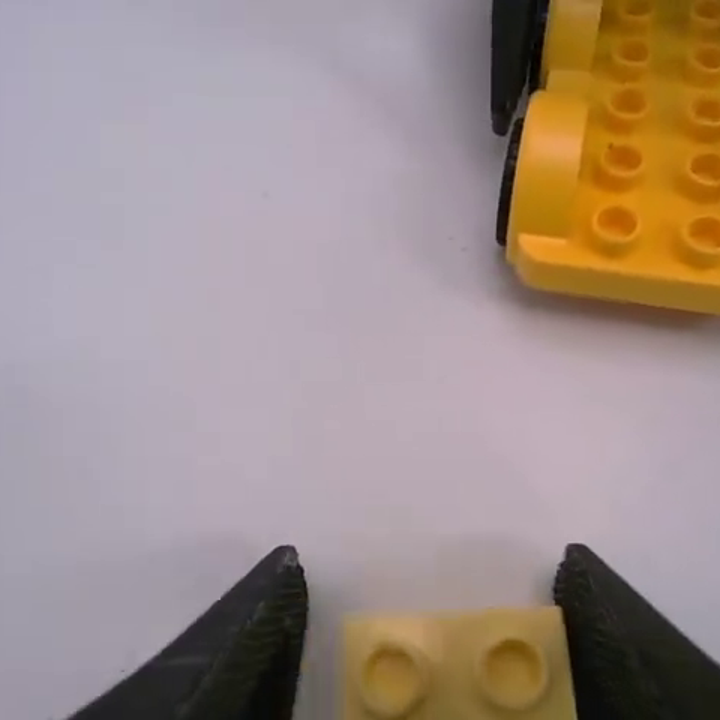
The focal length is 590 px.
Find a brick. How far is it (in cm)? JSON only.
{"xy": [458, 666], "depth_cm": 8.0}
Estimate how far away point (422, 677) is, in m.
0.077
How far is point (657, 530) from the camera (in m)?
0.105
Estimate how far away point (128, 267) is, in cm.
14.1
